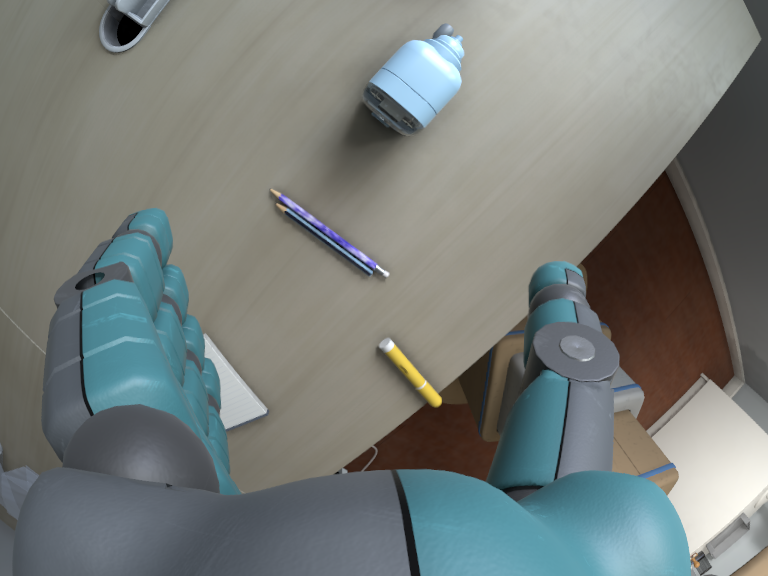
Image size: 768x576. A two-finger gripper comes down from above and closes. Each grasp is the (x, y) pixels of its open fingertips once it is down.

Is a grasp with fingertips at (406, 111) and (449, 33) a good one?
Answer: No

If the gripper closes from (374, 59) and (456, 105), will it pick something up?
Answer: Yes

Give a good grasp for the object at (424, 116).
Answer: [[386, 45], [457, 106]]

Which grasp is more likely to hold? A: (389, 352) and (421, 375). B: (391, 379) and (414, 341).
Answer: B

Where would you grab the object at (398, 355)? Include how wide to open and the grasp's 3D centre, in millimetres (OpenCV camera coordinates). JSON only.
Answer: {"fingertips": [[399, 379], [424, 364]], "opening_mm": 38, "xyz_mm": [35, 106, 467]}

